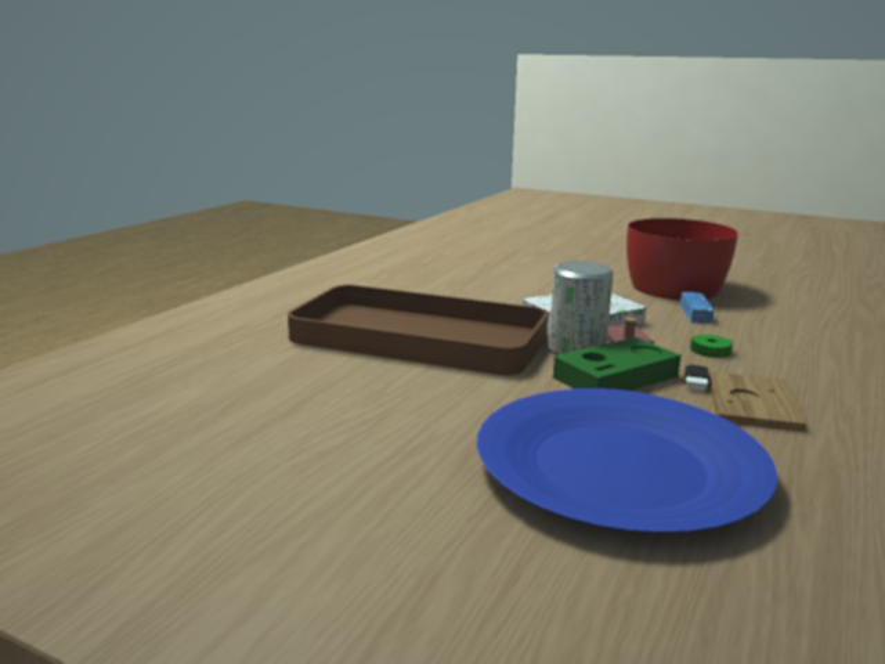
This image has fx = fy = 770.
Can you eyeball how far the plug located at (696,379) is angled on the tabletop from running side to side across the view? approx. 72°
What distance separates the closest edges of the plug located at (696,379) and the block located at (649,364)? approx. 0.6 cm
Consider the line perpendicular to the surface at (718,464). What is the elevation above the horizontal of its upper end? approx. 73°
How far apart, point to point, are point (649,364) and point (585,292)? approx. 11.7 cm
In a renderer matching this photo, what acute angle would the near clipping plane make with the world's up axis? approx. 20°
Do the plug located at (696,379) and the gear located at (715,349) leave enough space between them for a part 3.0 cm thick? yes
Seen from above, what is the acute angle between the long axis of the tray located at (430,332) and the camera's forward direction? approx. 70°
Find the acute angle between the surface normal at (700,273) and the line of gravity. approx. 80°
